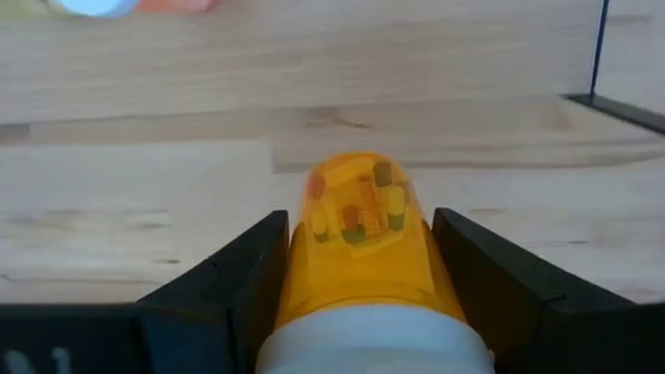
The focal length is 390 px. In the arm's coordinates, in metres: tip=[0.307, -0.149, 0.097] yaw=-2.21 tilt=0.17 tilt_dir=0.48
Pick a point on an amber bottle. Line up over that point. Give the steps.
Amber bottle: pixel (356, 221)
Spot straight below the gripper: (359, 226)
Gap right in the image ≈ 0.000 m
Gap up in the image ≈ 0.012 m
Image right, in the arm's axes = (cos(yaw), sin(yaw)) = (cos(-2.21), sin(-2.21)) = (-0.597, -0.803)
Image up, in the arm's axes = (-sin(yaw), cos(yaw)) = (0.803, -0.597)
Move = gap right × image right + gap up × image up = 0.000 × (-0.597, -0.803) + 0.012 × (0.803, -0.597) = (0.010, -0.007) m
New position = tip + move = (0.307, -0.149) + (0.010, -0.007) = (0.317, -0.156) m
Length of the move = √(0.010² + (-0.007)²) = 0.012 m
Lined up to begin with (within 0.02 m)? 0.012 < 0.02, so yes
